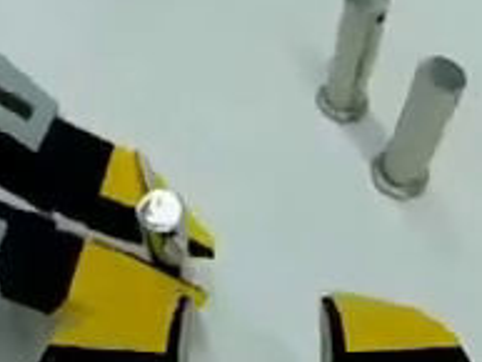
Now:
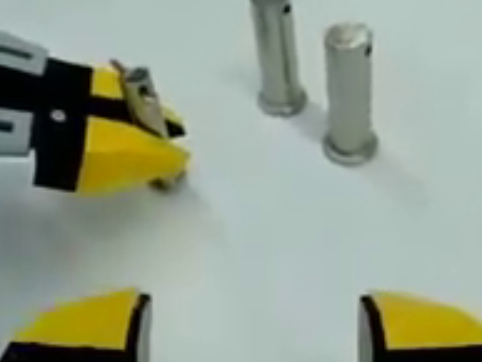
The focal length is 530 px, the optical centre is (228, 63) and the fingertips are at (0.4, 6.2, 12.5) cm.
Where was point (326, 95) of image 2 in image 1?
[396, 122]
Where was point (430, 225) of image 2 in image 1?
[457, 287]
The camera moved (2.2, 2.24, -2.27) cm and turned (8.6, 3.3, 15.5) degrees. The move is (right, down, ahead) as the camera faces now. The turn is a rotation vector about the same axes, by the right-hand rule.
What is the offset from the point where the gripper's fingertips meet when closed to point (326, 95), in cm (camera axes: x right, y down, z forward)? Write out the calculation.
In image 1: (396, 122)
Lens distortion: too large to triangulate
Depth by eye ≈ 22.7 cm
Right of the camera = (x - centre x) × depth / focal length = (326 - 228) × 22.7 / 530 = 4.2 cm
Down from the camera = (y - centre y) × depth / focal length = (95 - 63) × 22.7 / 530 = 1.4 cm
Offset = (right, down, depth) - fingertips = (4.2, 1.4, 22.7) - (0.4, 6.2, 12.5) = (3.8, -4.8, 10.2) cm
Would the fingertips close on that exact spot? no
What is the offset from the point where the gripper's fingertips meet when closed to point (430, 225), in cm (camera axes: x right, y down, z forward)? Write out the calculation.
In image 1: (457, 287)
Lens distortion: too large to triangulate
Depth by eye ≈ 19.8 cm
Right of the camera ≈ 8.3 cm
Down from the camera ≈ 6.6 cm
Offset = (right, down, depth) - fingertips = (8.3, 6.6, 19.8) - (0.4, 6.2, 12.5) = (7.9, 0.4, 7.3) cm
Would the fingertips close on that exact spot? no
